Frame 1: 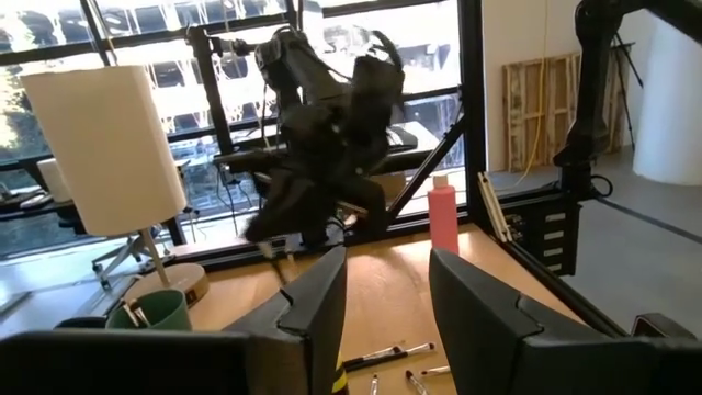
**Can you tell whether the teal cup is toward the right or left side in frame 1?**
Left

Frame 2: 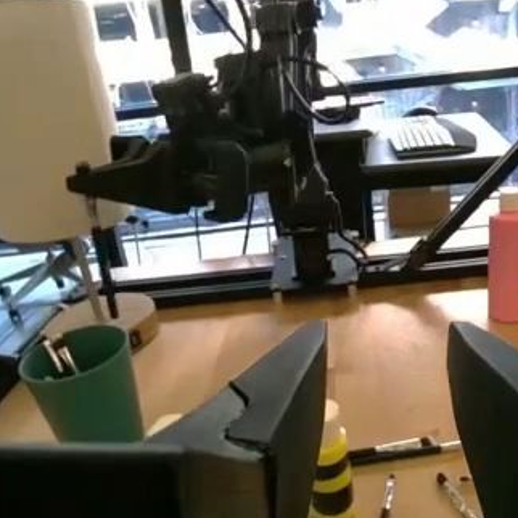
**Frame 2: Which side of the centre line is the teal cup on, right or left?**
Left

